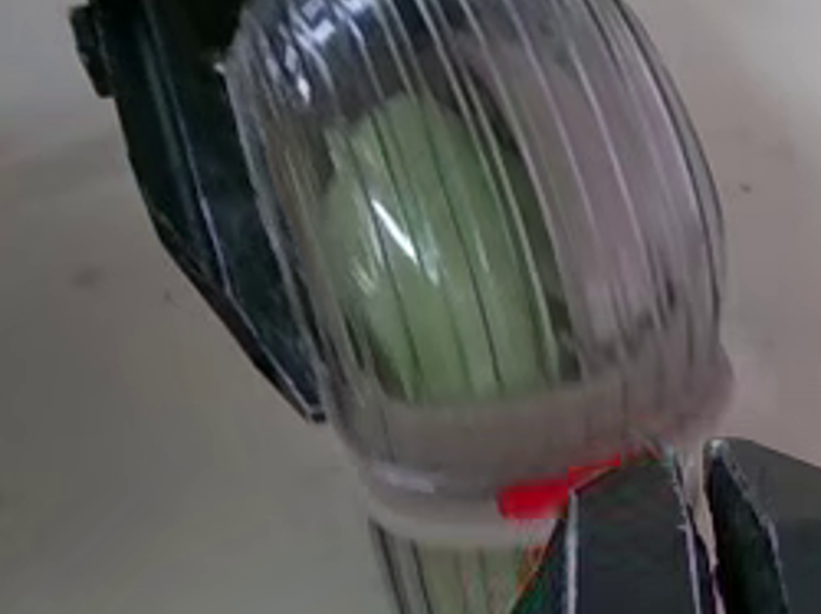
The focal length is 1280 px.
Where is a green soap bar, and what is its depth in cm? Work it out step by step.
Position in the image: (425, 231)
Edge pixels: (383, 107), (475, 398)
Size in the image = √((475 - 383)² + (398 - 107)²) = 305 px
Actual size ≈ 3.2 cm
Distance from the camera = focal length × actual size / size in the image = 1280 × 3.2 / 305 = 13.4 cm
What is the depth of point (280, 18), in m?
0.140
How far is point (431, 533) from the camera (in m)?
0.145
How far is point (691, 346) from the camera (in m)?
0.141
